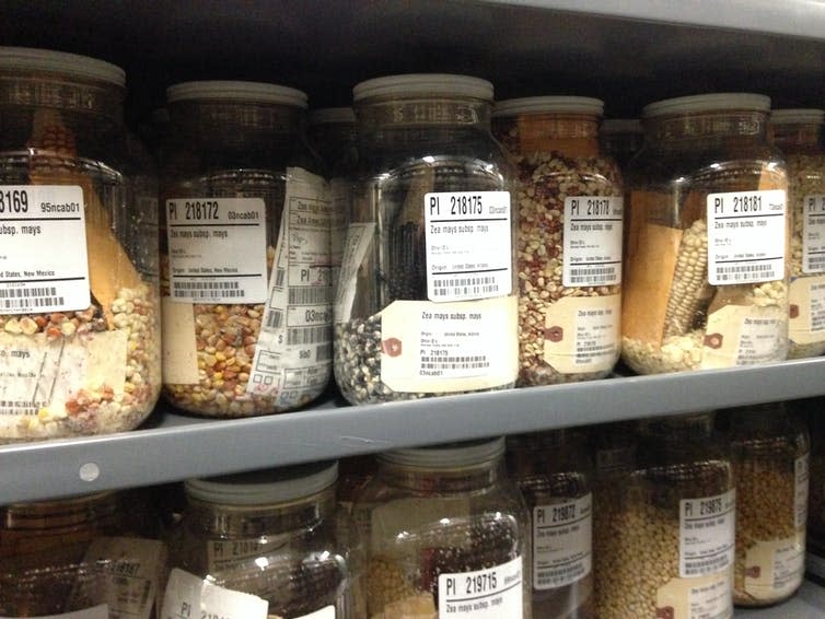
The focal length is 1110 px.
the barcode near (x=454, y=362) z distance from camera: 80.8 cm.
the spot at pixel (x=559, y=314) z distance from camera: 88.7 cm.
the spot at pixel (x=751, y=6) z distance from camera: 81.0 cm.
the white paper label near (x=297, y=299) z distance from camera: 83.4 cm.
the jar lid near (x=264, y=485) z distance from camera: 82.8 cm.
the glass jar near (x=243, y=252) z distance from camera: 80.5 cm.
